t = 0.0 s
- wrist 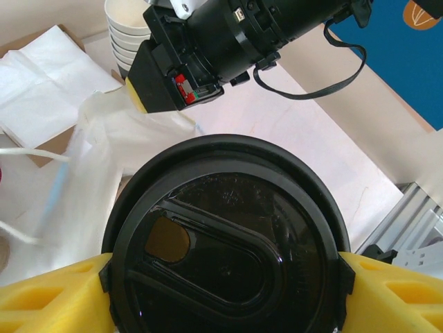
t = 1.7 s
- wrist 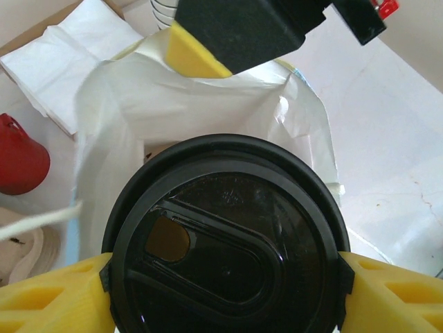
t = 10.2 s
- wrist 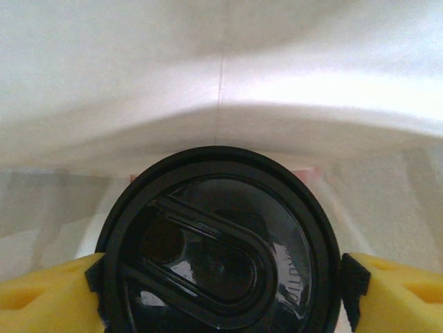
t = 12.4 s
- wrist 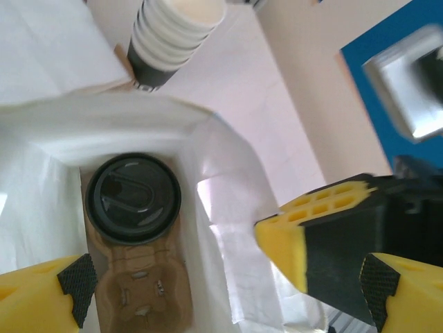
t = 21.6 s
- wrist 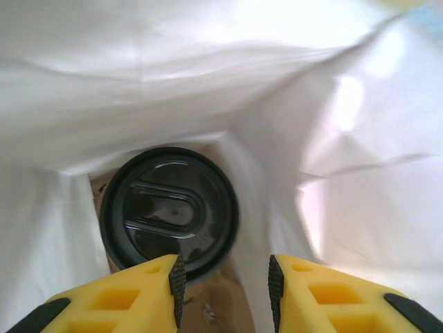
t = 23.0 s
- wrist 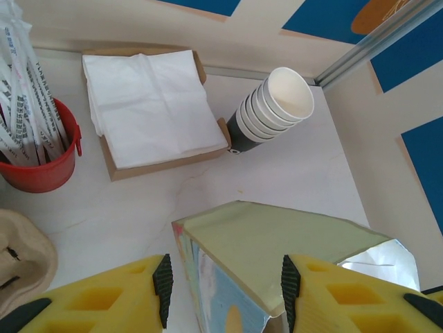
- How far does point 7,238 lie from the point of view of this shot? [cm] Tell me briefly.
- 30.3 centimetres or so.
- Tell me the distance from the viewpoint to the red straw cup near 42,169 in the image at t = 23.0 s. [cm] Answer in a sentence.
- That's 30.1 centimetres.
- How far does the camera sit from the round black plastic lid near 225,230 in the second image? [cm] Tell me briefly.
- Estimated at 8.6 centimetres.
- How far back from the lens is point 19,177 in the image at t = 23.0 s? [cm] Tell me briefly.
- Around 31.6 centimetres.
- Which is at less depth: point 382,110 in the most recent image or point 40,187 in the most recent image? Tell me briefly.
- Going with point 40,187 in the most recent image.
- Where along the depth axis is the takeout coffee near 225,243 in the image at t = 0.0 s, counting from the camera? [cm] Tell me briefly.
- Depth: 8.8 centimetres.
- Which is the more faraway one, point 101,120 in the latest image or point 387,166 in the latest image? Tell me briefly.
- Probably point 387,166 in the latest image.
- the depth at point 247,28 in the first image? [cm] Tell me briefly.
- About 17.5 centimetres from the camera.
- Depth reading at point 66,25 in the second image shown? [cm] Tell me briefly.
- Depth: 47.2 centimetres.
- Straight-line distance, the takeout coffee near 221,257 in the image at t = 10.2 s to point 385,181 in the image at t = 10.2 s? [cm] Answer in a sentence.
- My estimate is 17.6 centimetres.
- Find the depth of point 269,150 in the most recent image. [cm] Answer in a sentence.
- I'd say 60.9 centimetres.
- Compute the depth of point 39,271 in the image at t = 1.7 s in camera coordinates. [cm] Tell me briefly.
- About 31.5 centimetres from the camera.
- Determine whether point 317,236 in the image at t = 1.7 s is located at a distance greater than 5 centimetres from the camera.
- Yes
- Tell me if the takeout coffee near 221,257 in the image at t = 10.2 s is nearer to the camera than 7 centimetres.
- No
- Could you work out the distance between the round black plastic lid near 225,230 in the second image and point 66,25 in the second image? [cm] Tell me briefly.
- roughly 54.2 centimetres
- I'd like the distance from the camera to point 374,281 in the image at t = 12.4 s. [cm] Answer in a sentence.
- I'd estimate 8.6 centimetres.
